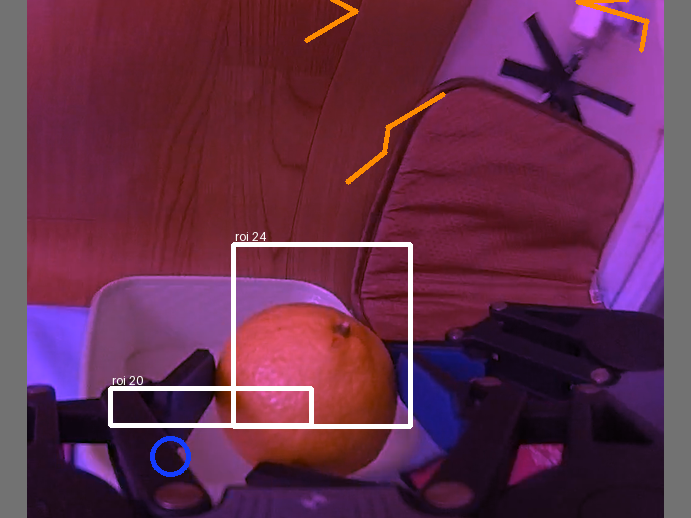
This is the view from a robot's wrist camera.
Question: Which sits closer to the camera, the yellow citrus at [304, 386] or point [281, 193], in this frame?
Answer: yellow citrus at [304, 386]

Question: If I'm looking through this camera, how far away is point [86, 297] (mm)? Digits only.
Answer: 331

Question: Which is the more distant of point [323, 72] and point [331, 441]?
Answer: point [323, 72]

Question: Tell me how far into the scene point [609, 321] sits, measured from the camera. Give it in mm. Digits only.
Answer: 162

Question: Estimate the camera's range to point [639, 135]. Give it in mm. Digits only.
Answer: 504

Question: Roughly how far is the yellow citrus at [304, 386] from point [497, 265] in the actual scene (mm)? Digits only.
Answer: 408

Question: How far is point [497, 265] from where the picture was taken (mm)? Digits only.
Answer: 489

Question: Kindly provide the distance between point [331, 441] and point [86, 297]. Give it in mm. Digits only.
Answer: 298

